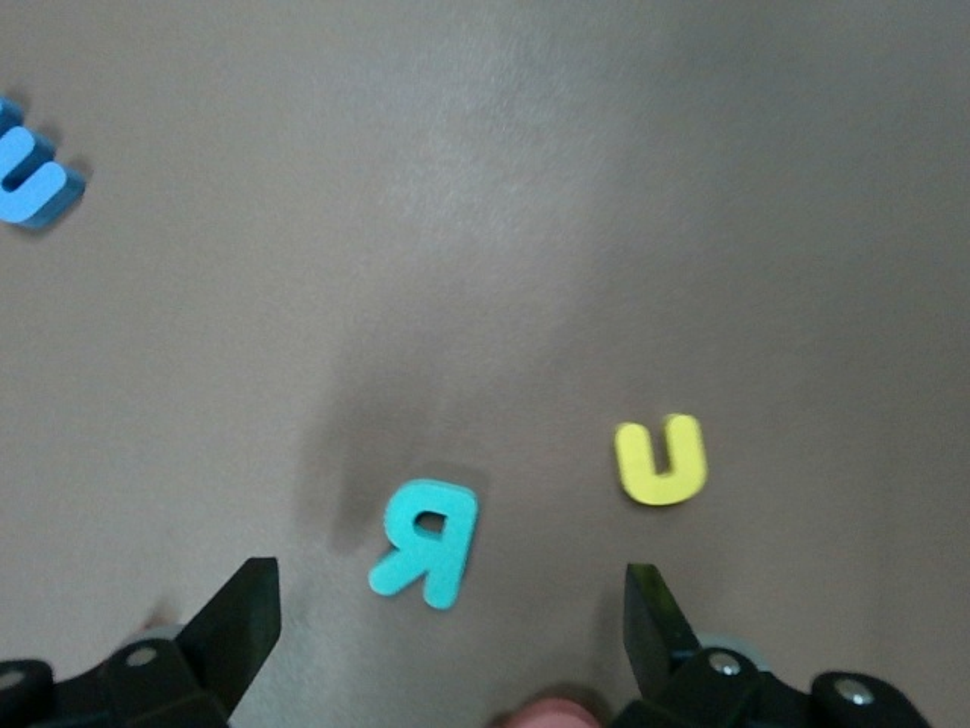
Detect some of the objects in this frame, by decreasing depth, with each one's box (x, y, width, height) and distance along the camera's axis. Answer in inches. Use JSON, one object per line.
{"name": "blue foam letter", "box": [0, 97, 85, 131], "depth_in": 6.6}
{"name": "blue foam letter", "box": [370, 479, 107, 131], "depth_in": 6.5}
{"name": "yellow letter U", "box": [615, 414, 93, 91], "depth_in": 6.4}

